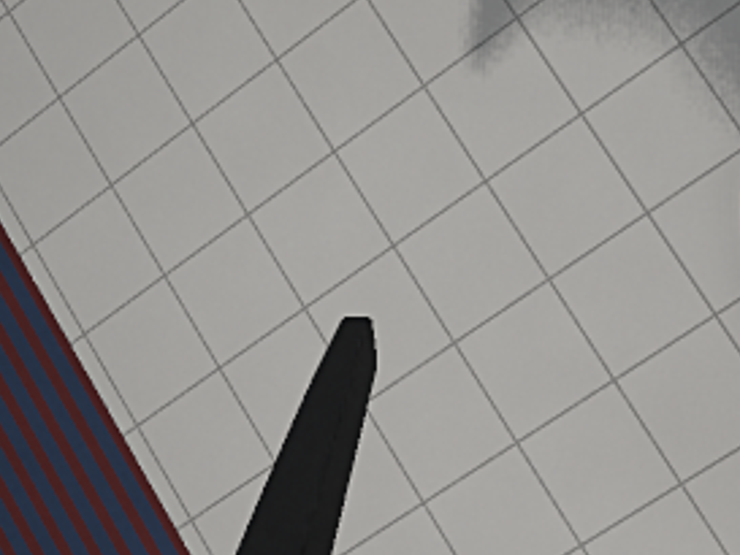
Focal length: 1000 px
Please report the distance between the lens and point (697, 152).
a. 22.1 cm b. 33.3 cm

a

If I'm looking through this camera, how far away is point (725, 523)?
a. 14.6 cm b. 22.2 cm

b

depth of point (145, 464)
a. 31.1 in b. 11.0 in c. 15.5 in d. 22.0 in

b

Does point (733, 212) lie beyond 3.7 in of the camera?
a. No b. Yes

b

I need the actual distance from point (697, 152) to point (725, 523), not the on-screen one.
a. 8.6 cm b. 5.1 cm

a

